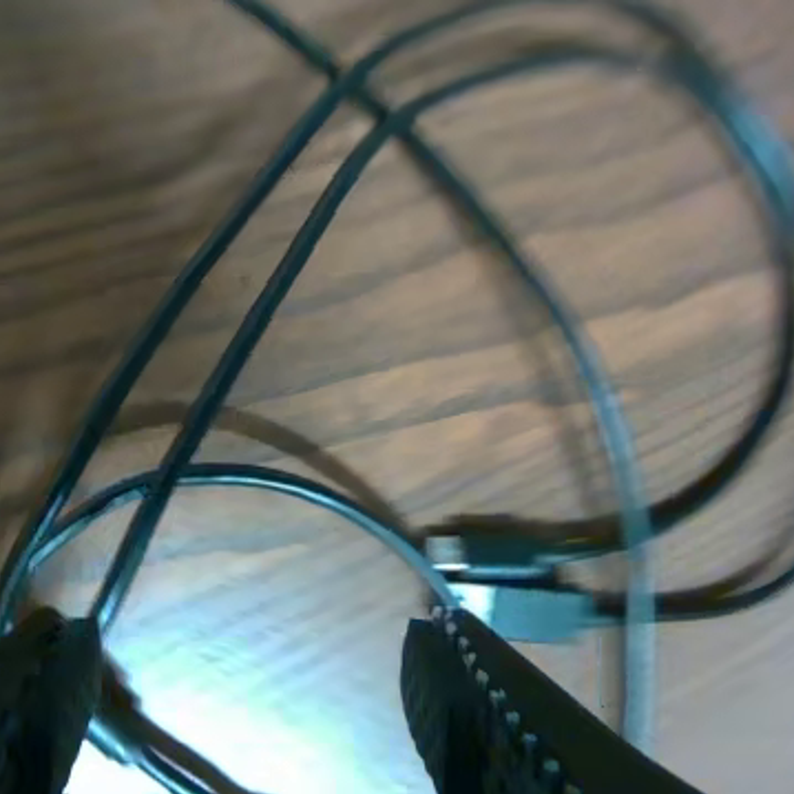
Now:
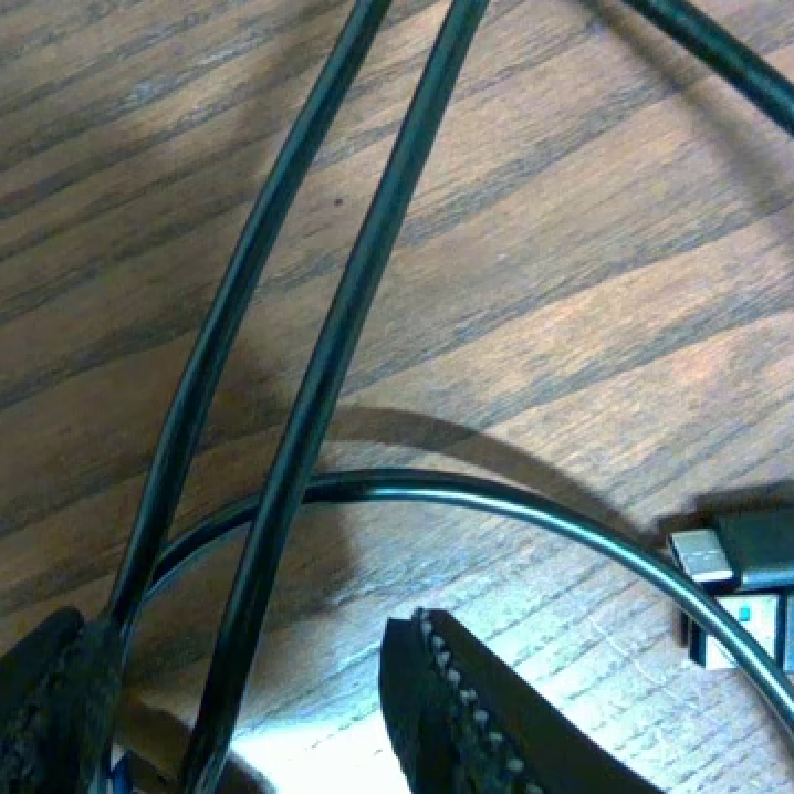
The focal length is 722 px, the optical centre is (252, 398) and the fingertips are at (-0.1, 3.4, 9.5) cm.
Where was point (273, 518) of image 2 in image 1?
[158, 498]
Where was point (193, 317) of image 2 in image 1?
[122, 344]
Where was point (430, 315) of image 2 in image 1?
[293, 366]
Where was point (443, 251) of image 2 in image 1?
[307, 326]
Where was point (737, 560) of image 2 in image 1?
[467, 558]
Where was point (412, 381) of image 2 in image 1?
[276, 407]
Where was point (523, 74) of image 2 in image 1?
[380, 217]
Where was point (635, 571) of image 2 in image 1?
[404, 560]
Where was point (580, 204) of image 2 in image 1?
[401, 311]
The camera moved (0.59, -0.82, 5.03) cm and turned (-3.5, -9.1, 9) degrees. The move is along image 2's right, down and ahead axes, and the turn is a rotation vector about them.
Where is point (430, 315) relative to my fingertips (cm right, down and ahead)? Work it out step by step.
Match in image 1: (293, 366)
Lens distortion: small
Without the rotation = (293, 366) rotated by (3.5, 9.1, -9) degrees = (401, 305)
Shift in x = 401 − 430 = -29 px
Pixels from centre = 401 − 252 = 149 px
Depth = (focal length × move right − pixels from centre × move ahead) ÷ shift = (722 × 0.59 − 149 × 5.03) ÷ (-29) = (425.98 − 749.47) ÷ (-29) = -323.49 ÷ (-29) = 11.2 cm
Right of the camera = (x − centre x) × depth ÷ focal length = (430 − 252) × 11.2 ÷ 722 = 2.8 cm
Down from the camera = (y − centre y) × depth ÷ focal length = (315 − 398) × 11.2 ÷ 722 = -1.3 cm
From the fingertips = (right, down, depth) − fingertips = (2.8, -1.3, 11.2) − (-0.1, 3.4, 9.5) = (2.9, -4.7, 1.7) cm
If I closed now, would that point be between the fingertips? no
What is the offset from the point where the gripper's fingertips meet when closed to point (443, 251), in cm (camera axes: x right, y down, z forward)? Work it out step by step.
Match in image 1: (307, 326)
Lens distortion: small
Without the rotation = (307, 326) rotated by (3.5, 9.1, -9) degrees = (409, 262)
Shift in x = 409 − 443 = -34 px
Pixels from centre = 409 − 252 = 157 px
Depth = (focal length × move right − pixels from centre × move ahead) ÷ shift = (722 × 0.59 − 157 × 5.03) ÷ (-34) = (425.98 − 789.71) ÷ (-34) = -363.73 ÷ (-34) = 10.7 cm
Right of the camera = (x − centre x) × depth ÷ focal length = (443 − 252) × 10.7 ÷ 722 = 2.8 cm
Down from the camera = (y − centre y) × depth ÷ focal length = (251 − 398) × 10.7 ÷ 722 = -2.2 cm
From the fingertips = (right, down, depth) − fingertips = (2.8, -2.2, 10.7) − (-0.1, 3.4, 9.5) = (2.9, -5.6, 1.2) cm
If I closed now, would that point be between the fingertips? no
